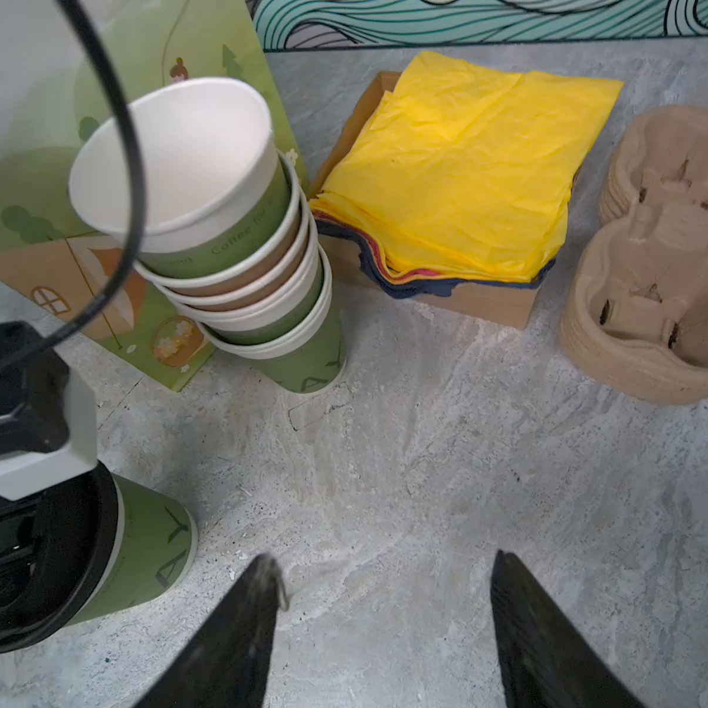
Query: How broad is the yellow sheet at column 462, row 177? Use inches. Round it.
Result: 8
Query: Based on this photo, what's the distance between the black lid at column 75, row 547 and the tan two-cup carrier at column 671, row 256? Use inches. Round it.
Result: 15
